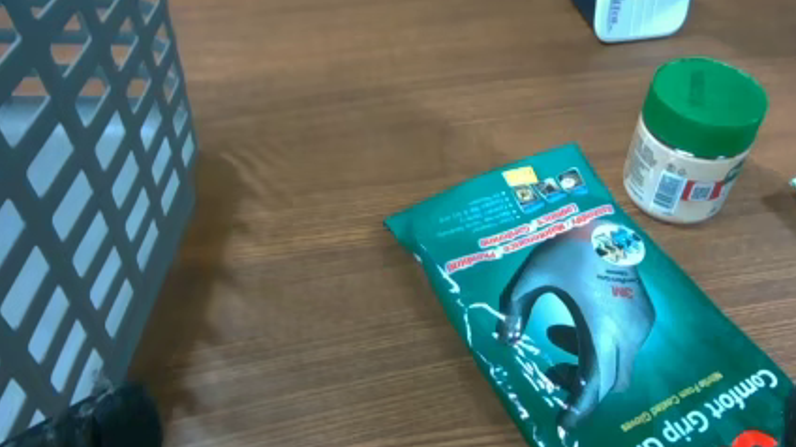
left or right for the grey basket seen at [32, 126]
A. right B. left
B
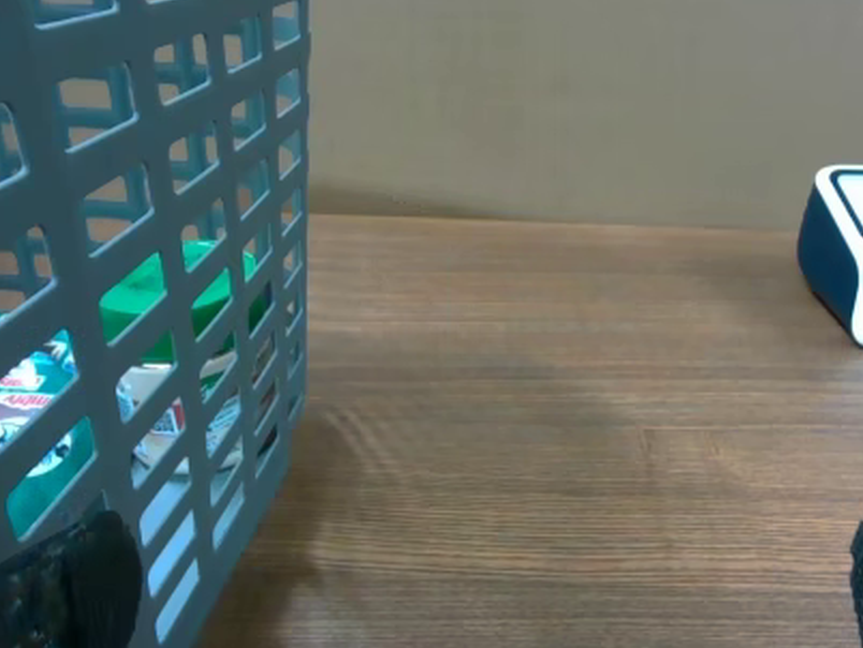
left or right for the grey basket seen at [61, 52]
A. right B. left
B
